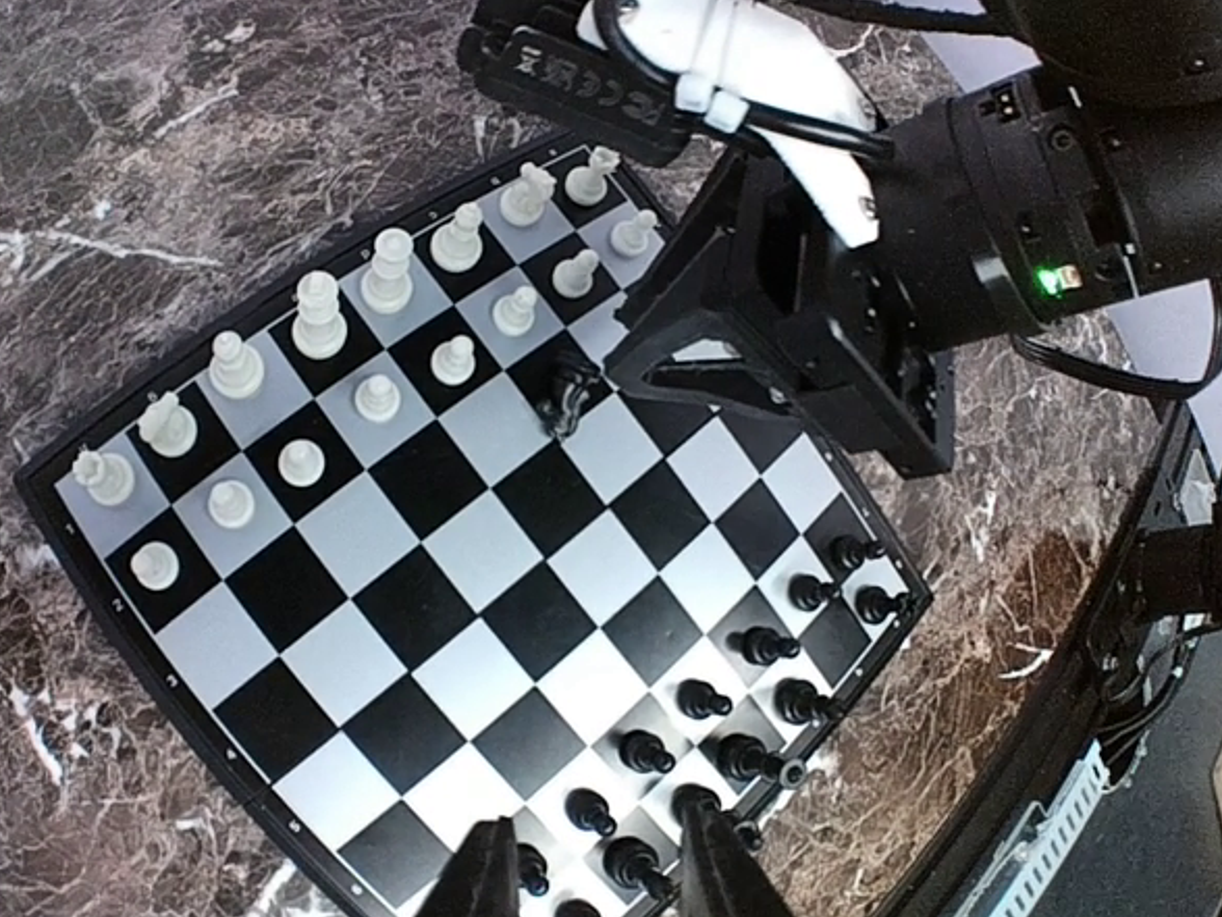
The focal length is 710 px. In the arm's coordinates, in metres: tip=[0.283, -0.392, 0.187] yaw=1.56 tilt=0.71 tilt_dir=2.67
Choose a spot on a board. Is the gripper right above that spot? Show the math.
Board: pixel (422, 651)
Where the gripper would land: (436, 714)
Gap right in the image: about -0.004 m
Gap up in the image: about 0.022 m
Image right, in the arm's axes = (cos(yaw), sin(yaw)) = (cos(1.56), sin(1.56)) = (0.011, 1.000)
Image up, in the arm's axes = (-sin(yaw), cos(yaw)) = (-1.000, 0.011)
Move = gap right * image right + gap up * image up = -0.004 * (0.011, 1.000) + 0.022 * (-1.000, 0.011) = (-0.022, -0.004) m
Target = tip + move = (0.283, -0.392) + (-0.022, -0.004) = (0.261, -0.396) m
Distance to move = sqrt((-0.022)^2 + (-0.004)^2) = 0.022 m
Lined up (within 0.02 m)? 0.022 >= 0.02, so no
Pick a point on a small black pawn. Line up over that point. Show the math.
Small black pawn: pixel (763, 643)
Where the gripper would land: (436, 714)
Gap right in the image: about 0.128 m
Gap up in the image: about 0.020 m
Image right, in the arm's axes = (cos(yaw), sin(yaw)) = (cos(1.56), sin(1.56)) = (0.011, 1.000)
Image up, in the arm's axes = (-sin(yaw), cos(yaw)) = (-1.000, 0.011)
Move = gap right * image right + gap up * image up = 0.128 * (0.011, 1.000) + 0.020 * (-1.000, 0.011) = (-0.019, 0.128) m
Target = tip + move = (0.283, -0.392) + (-0.019, 0.128) = (0.264, -0.264) m
Distance to move = sqrt((-0.019)^2 + 0.128^2) = 0.129 m
Lined up to begin with (within 0.02 m)? 0.129 >= 0.02, so no
